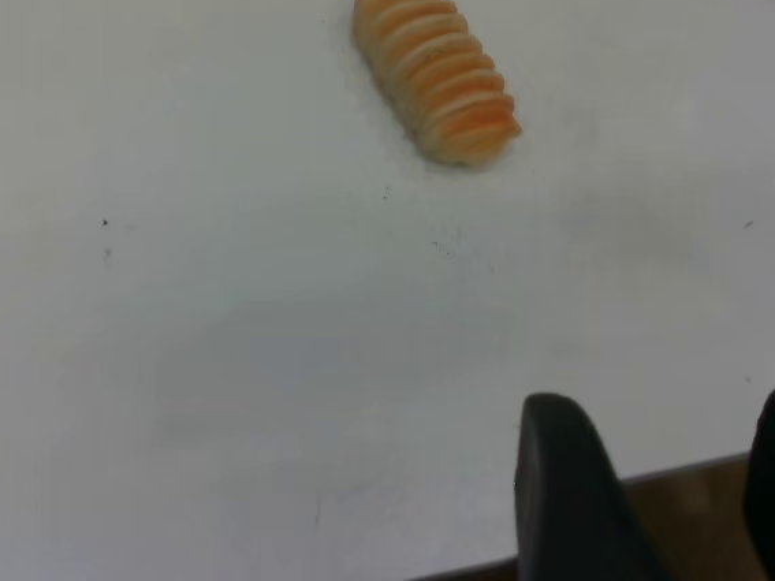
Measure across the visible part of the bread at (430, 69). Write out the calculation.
Actual size ≈ 6.2 cm
Edge pixels: (388, 97), (476, 39)
Size in pixels = √((476 - 388)² + (97 - 39)²) = 105 px
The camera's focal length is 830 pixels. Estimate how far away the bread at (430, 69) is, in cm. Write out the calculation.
Distance = focal length · actual size / size in pixels = 830 · 6.2 / 105 = 49.0 cm
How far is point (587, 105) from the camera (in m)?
0.519
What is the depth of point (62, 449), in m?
0.415
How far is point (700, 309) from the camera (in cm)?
45.7
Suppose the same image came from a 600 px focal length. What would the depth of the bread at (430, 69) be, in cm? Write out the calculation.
Distance = focal length · actual size / size in pixels = 600 · 6.2 / 105 = 35.4 cm
